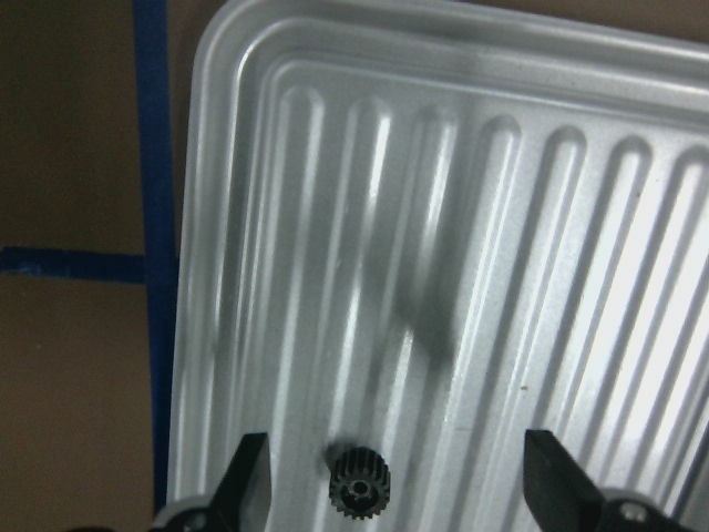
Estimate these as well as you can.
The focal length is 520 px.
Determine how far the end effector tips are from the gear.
1.2 inches.

